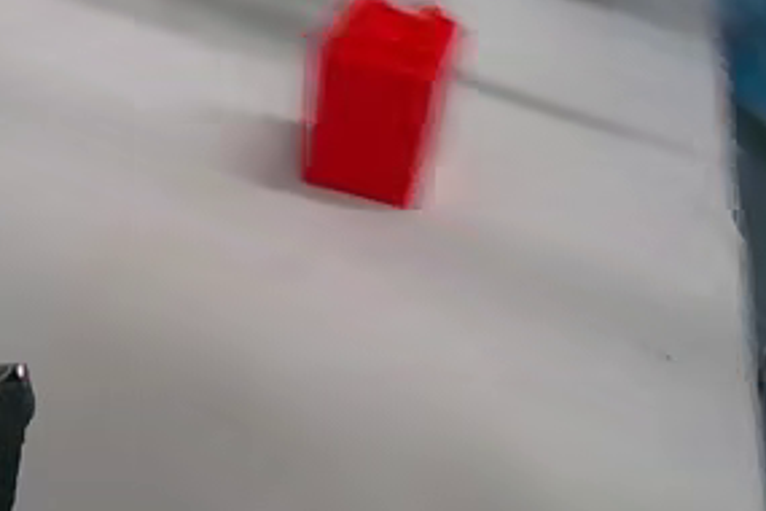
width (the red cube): 3.0 cm
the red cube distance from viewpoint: 24.6 cm
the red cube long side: 4.7 cm
